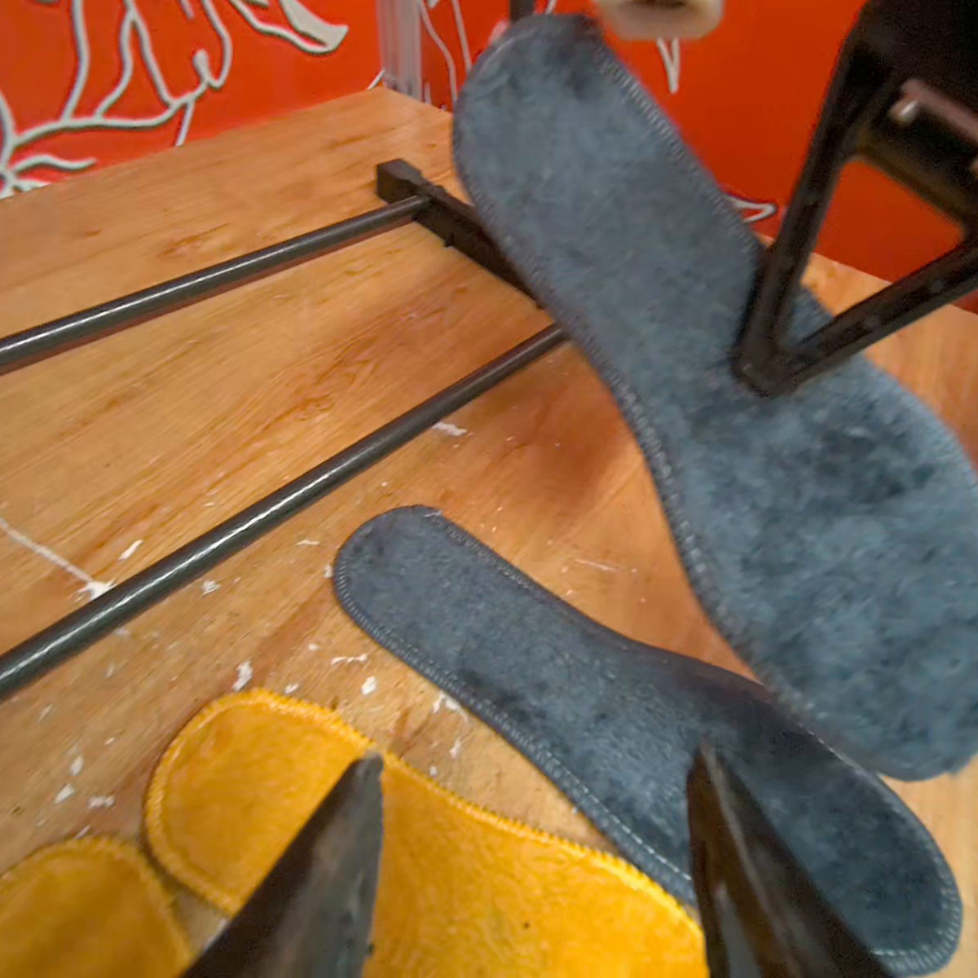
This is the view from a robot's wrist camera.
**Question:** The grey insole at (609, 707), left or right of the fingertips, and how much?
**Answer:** Maybe 0.038 m to the right.

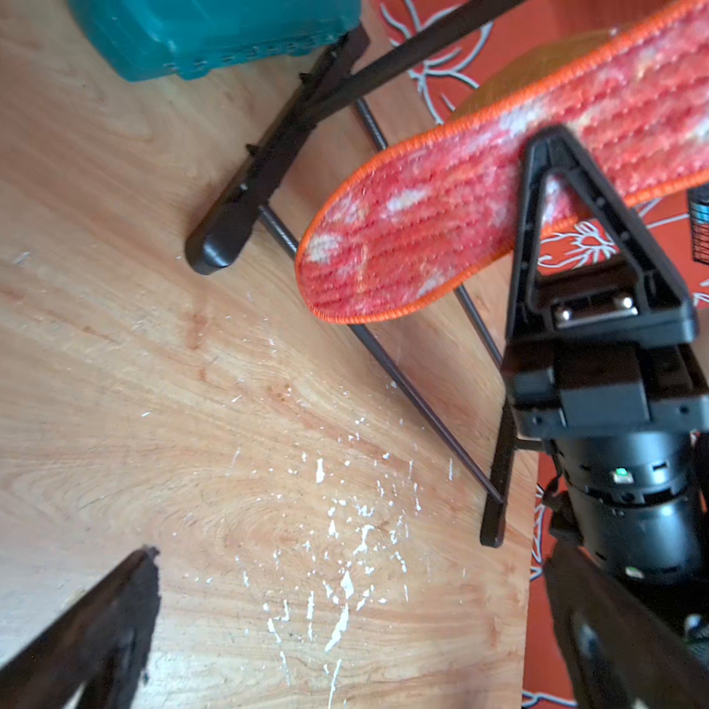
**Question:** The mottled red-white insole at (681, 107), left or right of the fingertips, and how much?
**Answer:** Maybe 0.133 m to the right.

